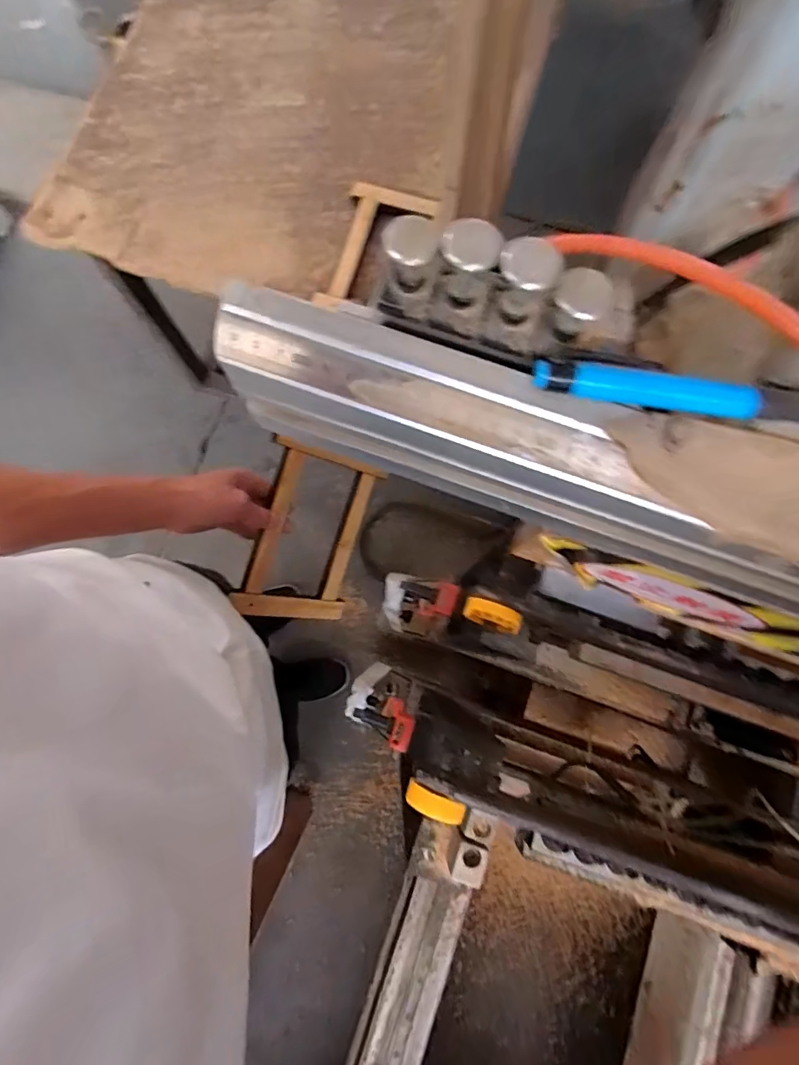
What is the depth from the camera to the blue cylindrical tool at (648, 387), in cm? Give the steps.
Edges: (532, 372), (762, 407)
Physical span across the line of sight ~ 8.5 cm
Span in the image = sqrt((762 - 532)**2 + (407 - 372)**2) = 233 px
Focal length ~ 520 px
Distance = focal length * physical span / span in the image = 520 * 8.5 / 233 = 19.0 cm
